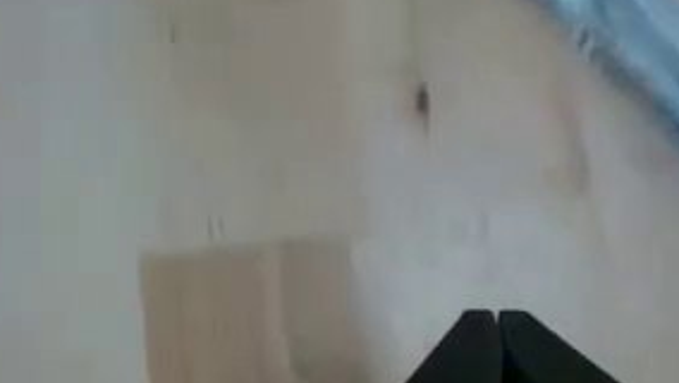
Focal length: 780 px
Tell me the distance between the spot at (371, 238) and the spot at (491, 223). In centimeters, please.
My estimate is 2.4 cm.
Give the depth of the spot at (364, 247) relative to the camera. In centimeters, please.
Maybe 14.3 cm.
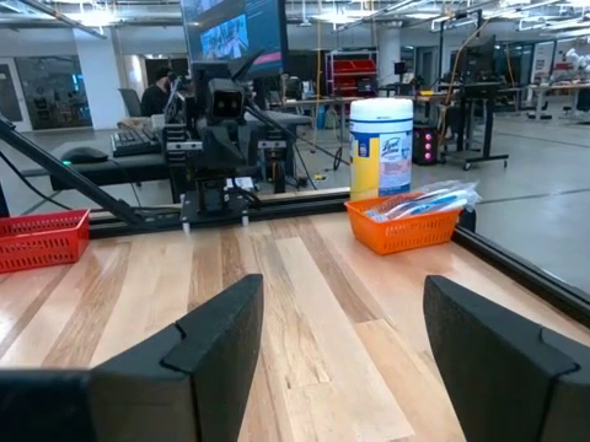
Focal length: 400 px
Tell me the distance between the spot at (245, 381) and the spot at (237, 93). In centimeters, please.
My estimate is 52.6 cm.
Give the depth of the spot at (209, 361) relative to the camera. In centimeters, please.
Maybe 6.6 cm.
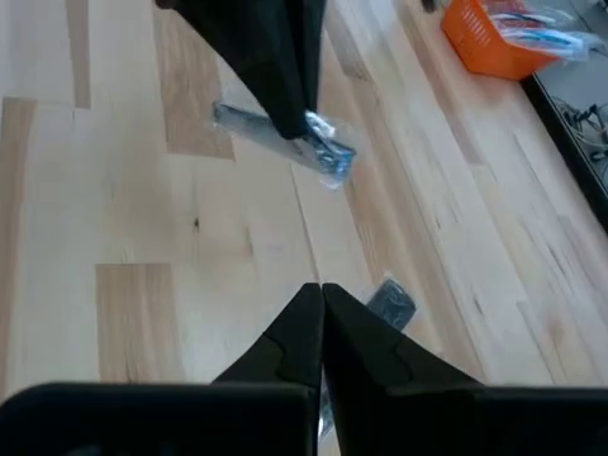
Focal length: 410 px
Tell me the distance between the spot at (302, 105) and the spot at (378, 356). In centimeters, please.
My estimate is 13.6 cm.
Give the depth of the spot at (302, 105) relative to the camera. In centimeters, please.
Maybe 18.0 cm.
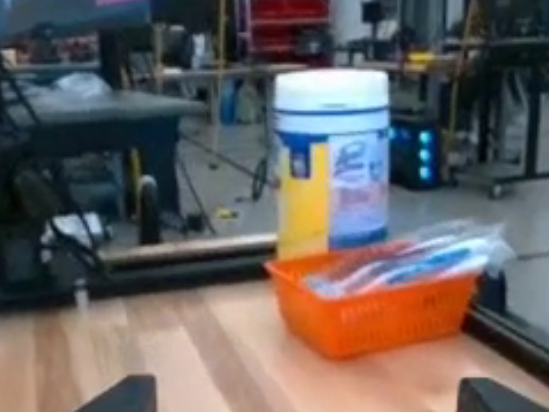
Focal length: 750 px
Tell me the distance between the spot at (421, 42) and the spot at (338, 385). In centimeters, please.
My estimate is 493.5 cm.
Give the depth of the spot at (24, 33) relative to the camera. In centimeters, please.
Maybe 133.9 cm.
